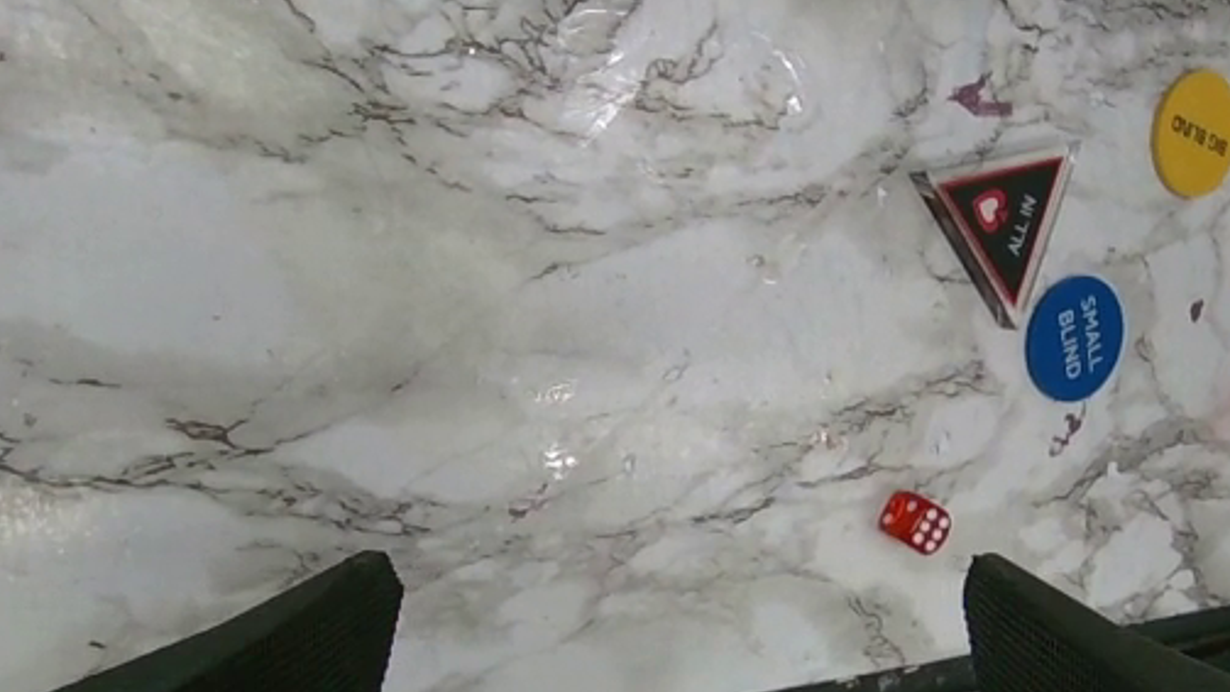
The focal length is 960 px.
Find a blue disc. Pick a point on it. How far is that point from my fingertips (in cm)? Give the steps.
Where the fingertips would meet: pixel (678, 573), depth ≈ 14.9 cm
Blue disc: pixel (1074, 336), depth ≈ 36.7 cm
Forward = object depth − fingertip depth = 36.7 − 14.9 = 21.8 cm
Right of the fingertips ≈ 14.2 cm
Down from the fingertips ≈ -6.3 cm
Total distance = √(forward² + right² + down²) = √(21.8² + 14.2² + (-6.3)²) = 26.8 cm
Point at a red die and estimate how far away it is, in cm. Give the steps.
Position in the image: (913, 514)
Edges: (886, 504), (946, 538)
Apparent size = √((946 − 886)² + (538 − 504)²) = 69 px
Real size ≈ 2.4 cm
Depth = focal length × real size / apparent size = 960 × 2.4 / 69 = 33.4 cm
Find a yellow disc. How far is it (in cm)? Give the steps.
Position in the image: (1199, 116)
Edges: (1196, 72), (1196, 194)
Apparent size = 194 − 72 = 122 px
Real size ≈ 4.6 cm
Depth = focal length × real size / apparent size = 960 × 4.6 / 122 = 36.2 cm
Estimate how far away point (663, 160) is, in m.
0.28
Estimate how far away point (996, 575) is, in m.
0.13
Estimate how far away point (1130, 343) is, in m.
0.39
